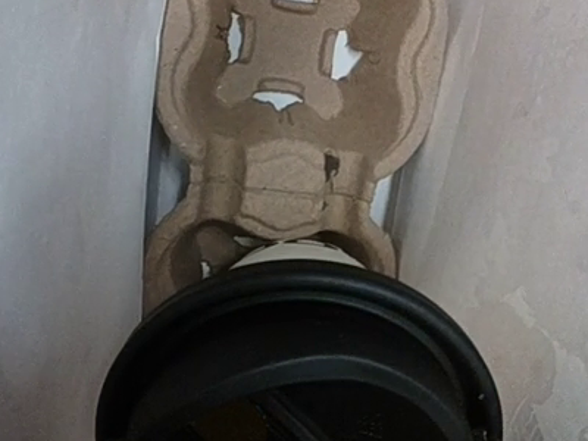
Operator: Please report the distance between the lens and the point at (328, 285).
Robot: About 9.0 centimeters from the camera.
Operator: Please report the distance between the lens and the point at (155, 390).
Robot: About 8.6 centimeters from the camera.
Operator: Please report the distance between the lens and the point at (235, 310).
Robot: About 9.1 centimeters from the camera.
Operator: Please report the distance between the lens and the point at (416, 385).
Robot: About 7.8 centimeters from the camera.
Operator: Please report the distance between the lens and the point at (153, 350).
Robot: About 9.2 centimeters from the camera.
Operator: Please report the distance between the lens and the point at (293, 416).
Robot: About 8.3 centimeters from the camera.
